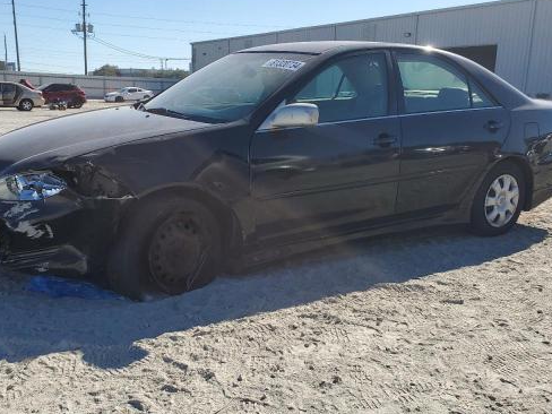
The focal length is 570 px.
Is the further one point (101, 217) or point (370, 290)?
point (370, 290)

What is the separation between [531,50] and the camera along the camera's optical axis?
29.0 metres

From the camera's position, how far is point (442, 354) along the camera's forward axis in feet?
9.69

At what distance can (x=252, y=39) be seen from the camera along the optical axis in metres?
49.9

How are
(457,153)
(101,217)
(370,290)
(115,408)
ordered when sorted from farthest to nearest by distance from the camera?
(457,153), (370,290), (101,217), (115,408)

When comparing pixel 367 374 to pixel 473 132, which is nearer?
pixel 367 374

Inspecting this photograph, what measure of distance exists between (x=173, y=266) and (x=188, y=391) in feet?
3.66

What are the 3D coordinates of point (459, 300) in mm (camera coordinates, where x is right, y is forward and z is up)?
(1180, 3694, -600)

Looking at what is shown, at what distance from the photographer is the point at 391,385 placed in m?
2.64

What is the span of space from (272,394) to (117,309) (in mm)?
1220

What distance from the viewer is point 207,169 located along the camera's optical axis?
3.49 meters

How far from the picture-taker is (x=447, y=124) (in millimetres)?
4649

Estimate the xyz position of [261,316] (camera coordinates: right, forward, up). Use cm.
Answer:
(-8, 335, -64)

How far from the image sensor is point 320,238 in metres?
4.07

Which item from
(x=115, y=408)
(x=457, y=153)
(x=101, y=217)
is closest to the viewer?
(x=115, y=408)

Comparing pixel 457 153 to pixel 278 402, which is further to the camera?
pixel 457 153

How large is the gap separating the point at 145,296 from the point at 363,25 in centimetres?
3789

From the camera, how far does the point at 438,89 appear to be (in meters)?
4.74

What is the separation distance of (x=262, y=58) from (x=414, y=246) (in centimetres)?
200

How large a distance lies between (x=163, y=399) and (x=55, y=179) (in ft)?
4.75

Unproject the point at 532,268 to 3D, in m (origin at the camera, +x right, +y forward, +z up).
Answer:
(1.94, 4.36, -0.47)

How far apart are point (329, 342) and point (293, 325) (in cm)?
28

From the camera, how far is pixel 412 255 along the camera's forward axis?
4627mm
